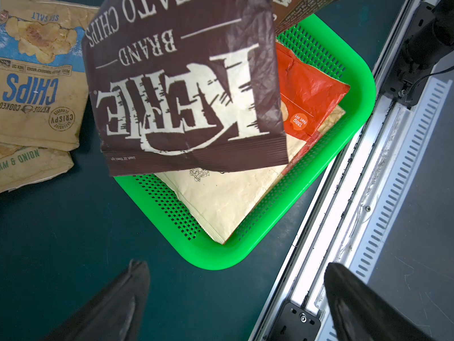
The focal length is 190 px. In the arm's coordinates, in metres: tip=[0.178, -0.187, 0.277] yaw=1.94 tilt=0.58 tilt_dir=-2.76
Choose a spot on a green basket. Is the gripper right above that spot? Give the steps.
Green basket: at (316, 44)
Where the gripper would land: (238, 217)
Gap right in the picture: about 0.127 m
Gap up in the picture: about 0.256 m
Picture right, in the arm's axes = (cos(yaw), sin(yaw)) = (cos(1.94), sin(1.94)) = (-0.361, 0.933)
Picture up, in the arm's axes = (-sin(yaw), cos(yaw)) = (-0.933, -0.361)
Move = gap right * picture right + gap up * picture up = 0.127 * (-0.361, 0.933) + 0.256 * (-0.933, -0.361) = (-0.285, 0.026) m
Goal = tip + move = (0.178, -0.187) + (-0.285, 0.026) = (-0.107, -0.161) m
Distance to move = sqrt((-0.285)^2 + 0.026^2) = 0.286 m
Lined up (within 0.02 m)? 0.286 >= 0.02, so no
